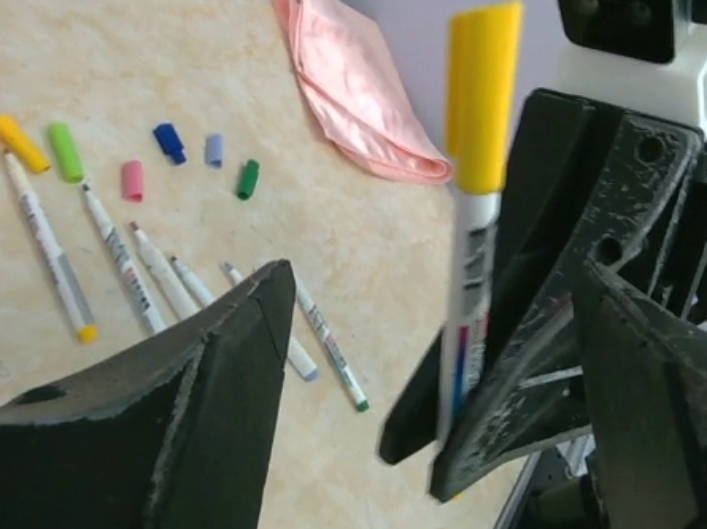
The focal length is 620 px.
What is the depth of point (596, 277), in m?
0.128
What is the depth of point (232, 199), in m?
0.521
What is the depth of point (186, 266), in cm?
44.7
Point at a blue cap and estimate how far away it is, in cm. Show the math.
Location: (164, 132)
Endpoints: (160, 124), (180, 163)
Size in the image = √((180 - 160)² + (163 - 124)²) = 44 px
True size ≈ 3.5 cm
Distance from the camera = focal length × true size / size in the image = 620 × 3.5 / 44 = 49.3 cm
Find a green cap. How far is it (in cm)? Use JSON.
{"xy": [62, 142], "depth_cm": 41.1}
